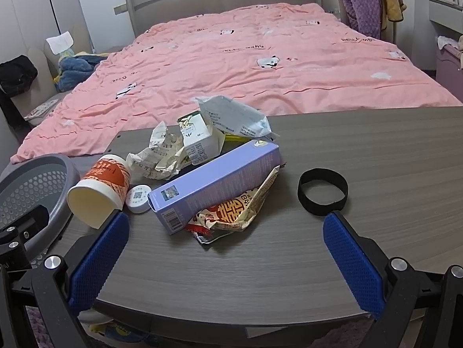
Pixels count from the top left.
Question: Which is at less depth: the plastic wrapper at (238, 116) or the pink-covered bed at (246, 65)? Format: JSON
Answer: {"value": "plastic wrapper"}

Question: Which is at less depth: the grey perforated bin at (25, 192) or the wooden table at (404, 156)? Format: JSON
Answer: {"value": "wooden table"}

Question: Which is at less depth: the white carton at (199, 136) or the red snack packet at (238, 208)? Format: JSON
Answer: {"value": "red snack packet"}

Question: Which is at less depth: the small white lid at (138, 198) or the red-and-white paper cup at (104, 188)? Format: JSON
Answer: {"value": "red-and-white paper cup"}

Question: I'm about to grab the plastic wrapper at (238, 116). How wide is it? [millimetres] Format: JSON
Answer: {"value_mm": 41}

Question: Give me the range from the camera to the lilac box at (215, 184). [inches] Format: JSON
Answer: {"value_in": 9.6}

